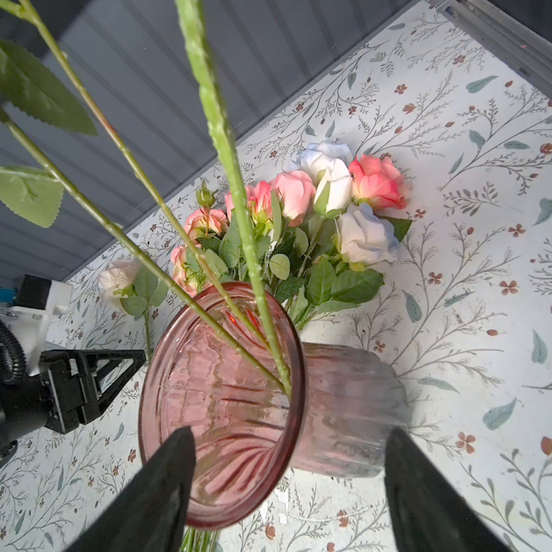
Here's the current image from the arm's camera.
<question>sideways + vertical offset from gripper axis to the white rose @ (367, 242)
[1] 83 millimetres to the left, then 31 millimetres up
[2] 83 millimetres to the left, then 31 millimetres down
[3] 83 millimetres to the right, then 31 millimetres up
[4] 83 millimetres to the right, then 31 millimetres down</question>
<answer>[4]</answer>
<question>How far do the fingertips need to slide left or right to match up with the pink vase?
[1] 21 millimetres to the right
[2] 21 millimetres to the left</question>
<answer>[1]</answer>
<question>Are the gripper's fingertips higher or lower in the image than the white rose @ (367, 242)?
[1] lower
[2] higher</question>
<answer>[1]</answer>
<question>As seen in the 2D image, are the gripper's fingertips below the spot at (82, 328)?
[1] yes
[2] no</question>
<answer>[1]</answer>
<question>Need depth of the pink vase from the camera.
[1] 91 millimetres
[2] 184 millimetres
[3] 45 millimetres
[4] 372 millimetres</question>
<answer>[2]</answer>
